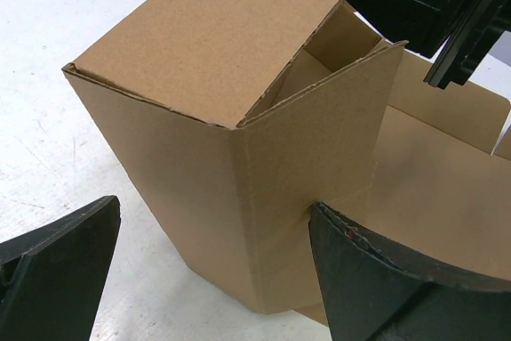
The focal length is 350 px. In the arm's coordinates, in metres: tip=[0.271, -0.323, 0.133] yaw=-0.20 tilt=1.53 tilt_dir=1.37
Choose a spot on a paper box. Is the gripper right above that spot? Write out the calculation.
Paper box: pixel (239, 116)
Where the gripper would land: (213, 207)
Error right in the image: about -0.002 m
Error up in the image: about -0.009 m, ignoring height (the point only appears above the landing spot because of the viewpoint)
Image right, in the arm's axes = (cos(yaw), sin(yaw)) = (cos(-0.20), sin(-0.20)) = (0.980, -0.199)
Image up, in the arm's axes = (-sin(yaw), cos(yaw)) = (0.199, 0.980)
Move = error right * image right + error up * image up = -0.002 * (0.980, -0.199) + (-0.009) * (0.199, 0.980) = (-0.004, -0.008) m
Goal = tip + move = (0.271, -0.323) + (-0.004, -0.008) = (0.267, -0.331) m
Length of the move = sqrt((-0.004)^2 + (-0.008)^2) = 0.009 m
Lined up (within 0.02 m)? 0.009 < 0.02, so yes
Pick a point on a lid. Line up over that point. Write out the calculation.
Lid: pixel (203, 47)
Where the gripper would land: (213, 207)
Error right in the image: about -0.014 m
Error up in the image: about 0.022 m
Image right, in the arm's axes = (cos(yaw), sin(yaw)) = (cos(-0.20), sin(-0.20)) = (0.980, -0.199)
Image up, in the arm's axes = (-sin(yaw), cos(yaw)) = (0.199, 0.980)
Move = error right * image right + error up * image up = -0.014 * (0.980, -0.199) + 0.022 * (0.199, 0.980) = (-0.009, 0.024) m
Goal = tip + move = (0.271, -0.323) + (-0.009, 0.024) = (0.262, -0.299) m
Length of the move = sqrt((-0.009)^2 + 0.024^2) = 0.026 m
Already lined up (within 0.02 m)? 0.026 >= 0.02, so no
